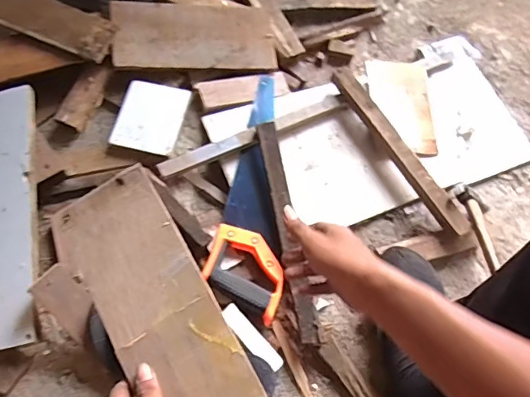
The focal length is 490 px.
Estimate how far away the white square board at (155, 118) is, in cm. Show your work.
Edges: (162, 85), (139, 151)
Actual size ≈ 11.9 cm
Apparent size = √((162 - 139)² + (151 - 85)²) = 70 px
Distance = focal length × actual size / apparent size = 490 × 11.9 / 70 = 83.3 cm
